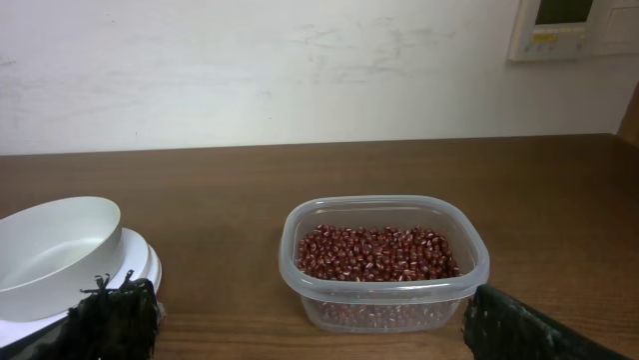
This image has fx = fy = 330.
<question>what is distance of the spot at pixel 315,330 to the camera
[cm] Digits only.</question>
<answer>27.7</answer>
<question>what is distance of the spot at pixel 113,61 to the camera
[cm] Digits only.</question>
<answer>56.0</answer>
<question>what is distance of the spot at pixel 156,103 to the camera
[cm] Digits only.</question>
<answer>59.5</answer>
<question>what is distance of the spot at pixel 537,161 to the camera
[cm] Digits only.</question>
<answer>52.7</answer>
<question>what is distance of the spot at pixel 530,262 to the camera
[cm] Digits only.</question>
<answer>33.3</answer>
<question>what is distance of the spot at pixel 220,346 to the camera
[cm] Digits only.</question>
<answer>26.8</answer>
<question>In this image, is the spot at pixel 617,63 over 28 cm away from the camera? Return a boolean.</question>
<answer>true</answer>
